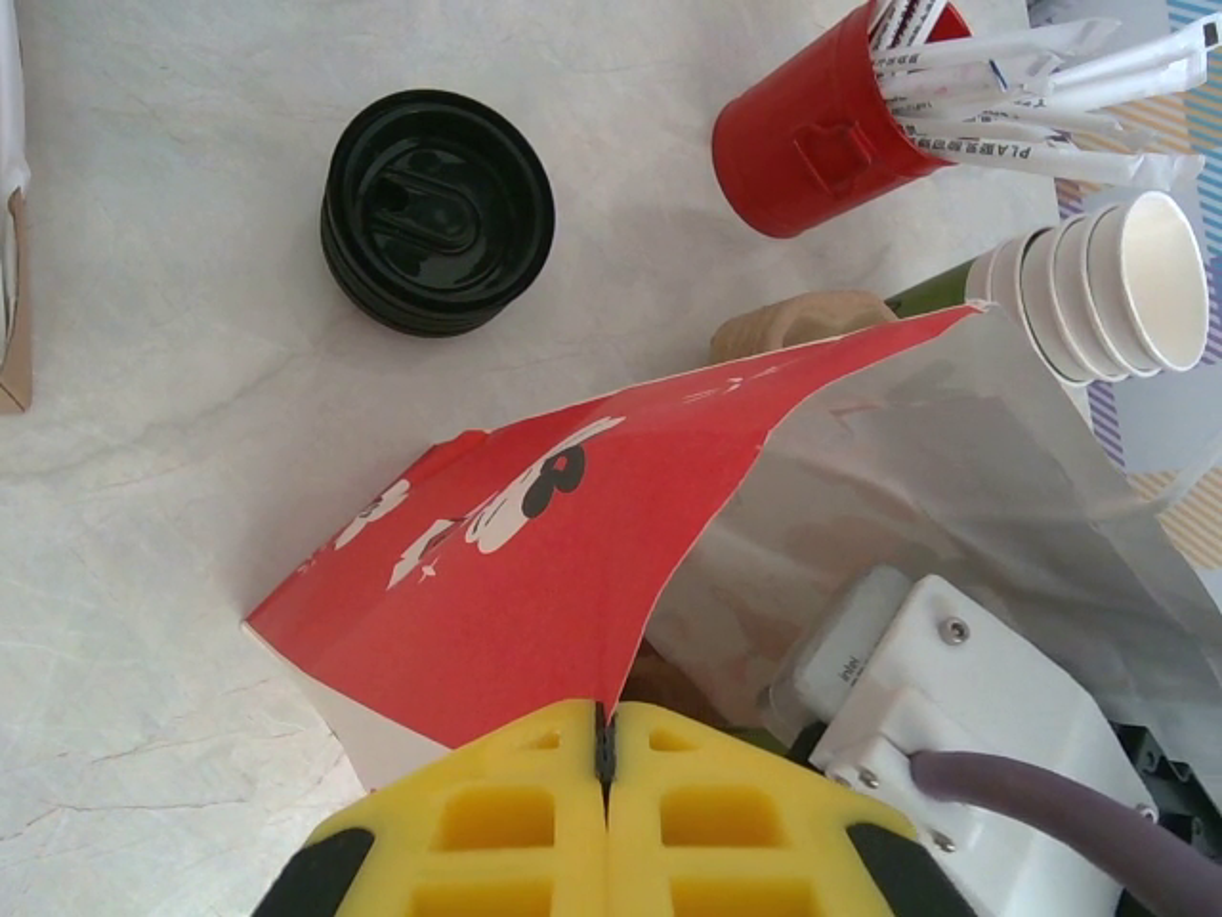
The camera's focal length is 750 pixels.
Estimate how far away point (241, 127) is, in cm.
31.2
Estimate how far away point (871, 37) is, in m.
0.356
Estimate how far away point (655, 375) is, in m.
0.409
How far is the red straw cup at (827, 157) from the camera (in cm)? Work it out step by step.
Physical size ≈ 8.3 cm
Edge pixels: (785, 65), (851, 208)
Size in the image = sqrt((851 - 785)^2 + (208 - 65)^2) = 157 px
Distance from the camera = focal length * physical size / size in the image = 750 * 8.3 / 157 = 39.6 cm
